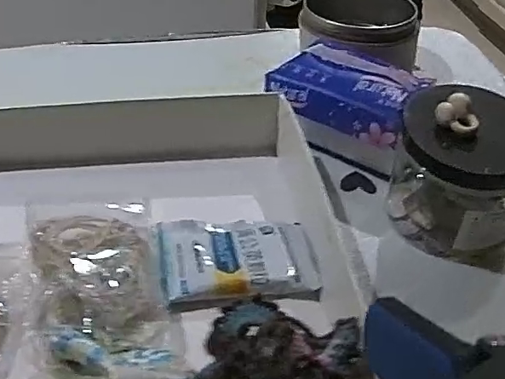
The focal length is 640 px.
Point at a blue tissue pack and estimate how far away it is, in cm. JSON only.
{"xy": [347, 99], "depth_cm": 46.1}
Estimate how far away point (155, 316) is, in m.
0.357
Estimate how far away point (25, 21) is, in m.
1.299
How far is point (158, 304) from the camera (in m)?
0.364
